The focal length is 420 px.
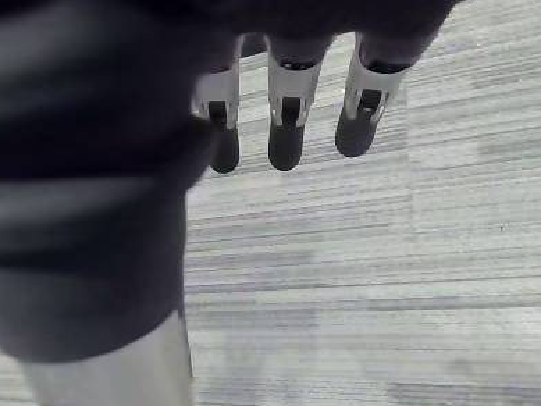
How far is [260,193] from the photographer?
74.5cm

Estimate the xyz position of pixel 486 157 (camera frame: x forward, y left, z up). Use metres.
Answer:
(0.631, -0.304, 0.061)

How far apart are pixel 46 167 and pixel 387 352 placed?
0.607 meters

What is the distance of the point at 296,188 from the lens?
0.722 metres

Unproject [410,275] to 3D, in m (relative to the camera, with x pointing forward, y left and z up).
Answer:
(0.607, -0.200, -0.105)

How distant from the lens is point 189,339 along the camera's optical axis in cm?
69.3

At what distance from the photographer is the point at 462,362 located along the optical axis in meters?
0.546

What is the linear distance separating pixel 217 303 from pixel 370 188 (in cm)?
31.3

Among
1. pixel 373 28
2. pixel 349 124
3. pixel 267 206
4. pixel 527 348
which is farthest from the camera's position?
pixel 267 206

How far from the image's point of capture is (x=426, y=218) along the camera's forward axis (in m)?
0.628

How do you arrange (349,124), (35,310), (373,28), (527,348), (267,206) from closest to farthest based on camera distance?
(35,310)
(373,28)
(349,124)
(527,348)
(267,206)

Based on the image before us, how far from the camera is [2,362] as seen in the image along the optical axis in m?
0.835

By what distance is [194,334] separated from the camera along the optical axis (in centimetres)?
69.5

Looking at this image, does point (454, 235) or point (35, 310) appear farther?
point (454, 235)

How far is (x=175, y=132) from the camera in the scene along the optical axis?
0.051 m

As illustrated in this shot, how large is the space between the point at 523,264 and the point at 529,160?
0.479ft

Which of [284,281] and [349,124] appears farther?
[284,281]

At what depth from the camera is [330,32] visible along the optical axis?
0.075 meters

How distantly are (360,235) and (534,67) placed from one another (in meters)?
0.336

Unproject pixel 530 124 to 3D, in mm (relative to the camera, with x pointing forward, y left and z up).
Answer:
(627, -359, 106)

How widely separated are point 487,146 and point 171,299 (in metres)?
0.669

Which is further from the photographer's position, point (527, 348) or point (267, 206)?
point (267, 206)

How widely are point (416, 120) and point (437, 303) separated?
0.285 m
